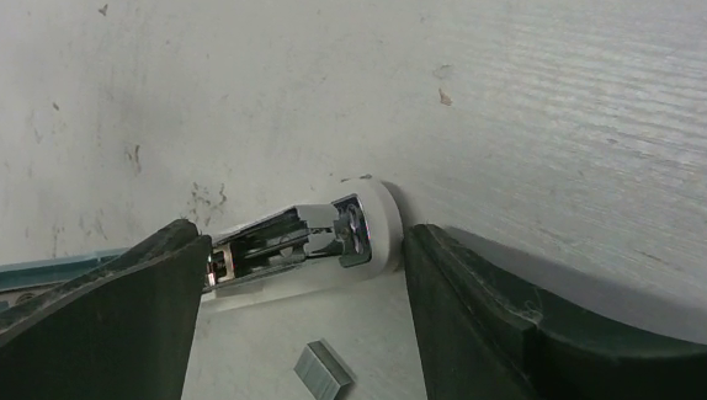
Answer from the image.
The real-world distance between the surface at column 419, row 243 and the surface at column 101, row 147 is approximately 0.23 m.
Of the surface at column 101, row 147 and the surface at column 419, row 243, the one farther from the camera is the surface at column 101, row 147.
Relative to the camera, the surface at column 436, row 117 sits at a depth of 0.15 m.
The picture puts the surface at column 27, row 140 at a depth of 0.39 m.
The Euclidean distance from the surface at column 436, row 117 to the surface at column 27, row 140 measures 0.36 m.
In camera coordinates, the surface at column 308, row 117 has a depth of 0.19 m.
